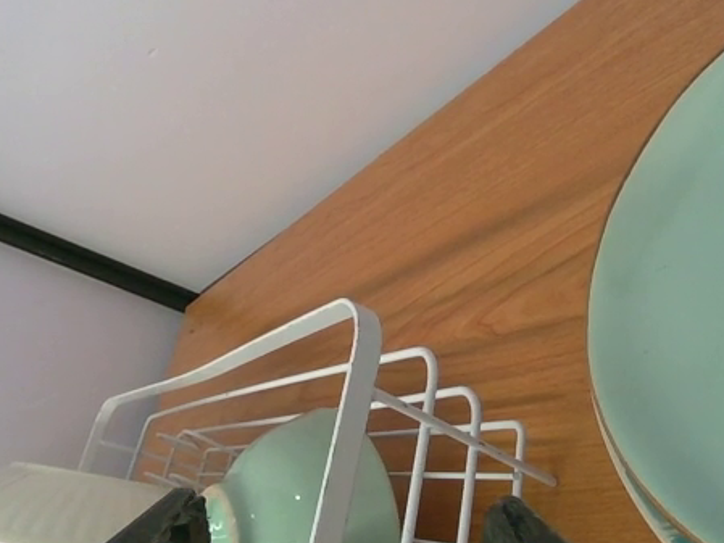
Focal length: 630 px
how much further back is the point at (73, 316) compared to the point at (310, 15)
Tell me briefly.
Looks like 0.416 m.
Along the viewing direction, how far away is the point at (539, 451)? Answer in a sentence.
That's 0.270 m.
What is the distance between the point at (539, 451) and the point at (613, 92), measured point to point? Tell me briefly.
Around 0.184 m.
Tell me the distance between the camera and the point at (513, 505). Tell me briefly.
0.084 m.
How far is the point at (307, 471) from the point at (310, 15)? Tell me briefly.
0.310 m or so.
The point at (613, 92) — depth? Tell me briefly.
0.326 m or so.
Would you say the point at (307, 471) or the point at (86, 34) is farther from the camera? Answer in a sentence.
The farther one is the point at (86, 34).
